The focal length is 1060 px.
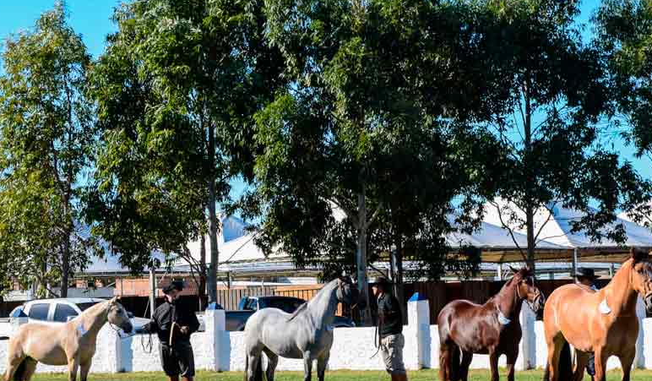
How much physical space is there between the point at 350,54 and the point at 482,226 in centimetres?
1054

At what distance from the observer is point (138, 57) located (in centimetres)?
3154

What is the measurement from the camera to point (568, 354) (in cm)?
1354

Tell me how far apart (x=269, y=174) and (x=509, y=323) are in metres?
15.1

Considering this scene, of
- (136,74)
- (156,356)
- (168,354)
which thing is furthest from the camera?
(136,74)

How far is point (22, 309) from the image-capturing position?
1202 inches

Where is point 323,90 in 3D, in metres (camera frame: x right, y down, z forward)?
(-0.08, -2.77, 29.67)

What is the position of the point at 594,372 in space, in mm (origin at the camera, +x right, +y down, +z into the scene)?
(3072, 2073, 11999)

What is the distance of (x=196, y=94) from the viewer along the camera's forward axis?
99.2ft

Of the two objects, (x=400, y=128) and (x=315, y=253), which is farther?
(x=315, y=253)

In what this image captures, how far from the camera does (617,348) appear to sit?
461 inches

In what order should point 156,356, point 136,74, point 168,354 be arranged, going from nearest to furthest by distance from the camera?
point 168,354, point 156,356, point 136,74

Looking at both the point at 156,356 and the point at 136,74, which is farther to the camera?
the point at 136,74

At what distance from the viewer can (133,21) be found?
31.7 m

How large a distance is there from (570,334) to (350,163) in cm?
1707

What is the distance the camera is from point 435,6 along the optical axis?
30659 mm

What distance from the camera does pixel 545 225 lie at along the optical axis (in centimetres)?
3649

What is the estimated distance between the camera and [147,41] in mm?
30486

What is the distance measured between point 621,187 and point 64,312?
1679 centimetres

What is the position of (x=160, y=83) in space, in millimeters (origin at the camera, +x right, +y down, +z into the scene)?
(-4669, -3017, 30174)

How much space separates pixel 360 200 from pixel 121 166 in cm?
717

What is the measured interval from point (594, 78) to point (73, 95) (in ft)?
55.8
